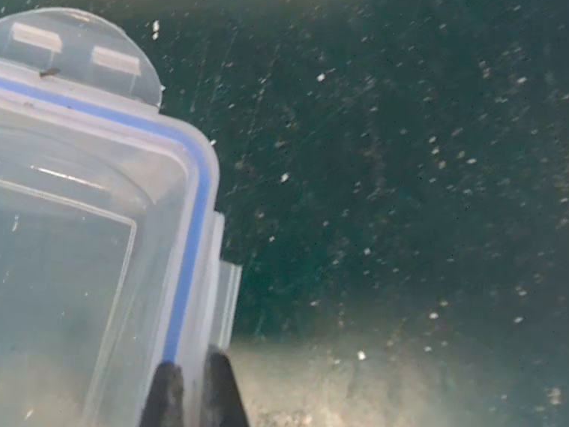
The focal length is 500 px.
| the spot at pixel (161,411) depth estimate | 8.4 centimeters |
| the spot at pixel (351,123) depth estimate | 17.1 centimeters |
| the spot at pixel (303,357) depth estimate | 17.4 centimeters |
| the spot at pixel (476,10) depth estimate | 17.2 centimeters |
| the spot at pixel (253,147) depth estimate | 16.9 centimeters |
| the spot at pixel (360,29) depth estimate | 16.9 centimeters |
